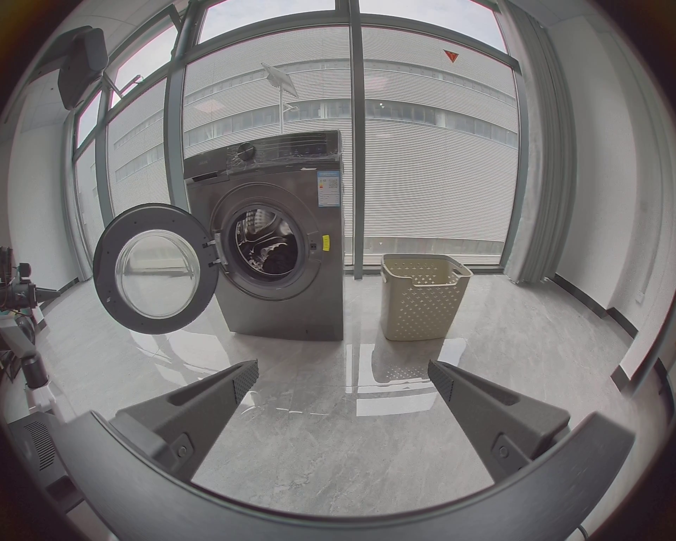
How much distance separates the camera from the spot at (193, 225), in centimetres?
51.8 centimetres
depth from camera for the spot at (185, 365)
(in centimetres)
62.8 centimetres
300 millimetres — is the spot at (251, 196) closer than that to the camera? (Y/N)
N
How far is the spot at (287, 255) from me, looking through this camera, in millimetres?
719 millimetres
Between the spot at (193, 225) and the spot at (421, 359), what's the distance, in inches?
40.4 inches
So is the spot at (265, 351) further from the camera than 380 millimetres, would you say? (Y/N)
Y
